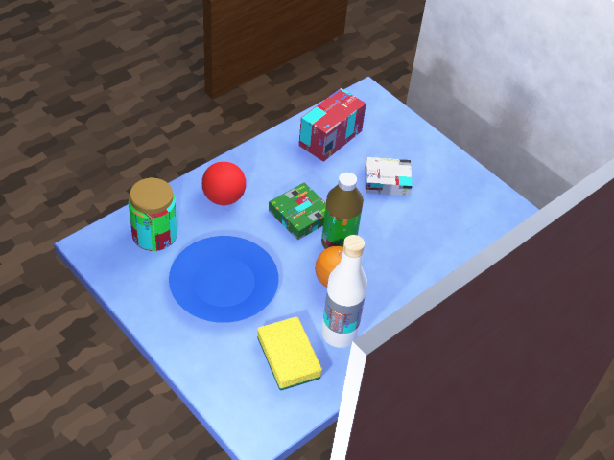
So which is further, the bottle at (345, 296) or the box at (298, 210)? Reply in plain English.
The box, it's more distant.
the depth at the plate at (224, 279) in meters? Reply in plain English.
The plate at (224, 279) sits about 1.60m away.
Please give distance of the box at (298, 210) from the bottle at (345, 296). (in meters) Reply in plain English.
I get 0.30m.
